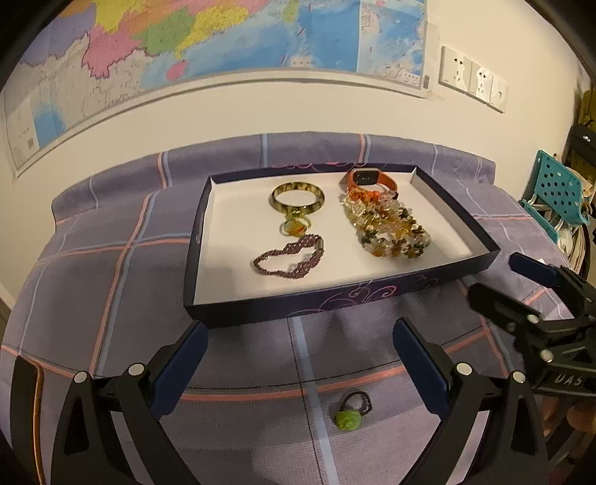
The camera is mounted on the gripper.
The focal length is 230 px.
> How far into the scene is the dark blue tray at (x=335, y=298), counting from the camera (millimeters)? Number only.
153
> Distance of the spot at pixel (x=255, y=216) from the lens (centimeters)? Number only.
24.1
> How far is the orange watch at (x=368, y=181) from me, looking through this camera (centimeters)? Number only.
29.0
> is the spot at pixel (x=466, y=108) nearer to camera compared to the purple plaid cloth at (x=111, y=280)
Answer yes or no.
No
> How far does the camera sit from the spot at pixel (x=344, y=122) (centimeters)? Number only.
33.4
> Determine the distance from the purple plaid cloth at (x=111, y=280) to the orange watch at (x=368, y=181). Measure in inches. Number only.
13.1
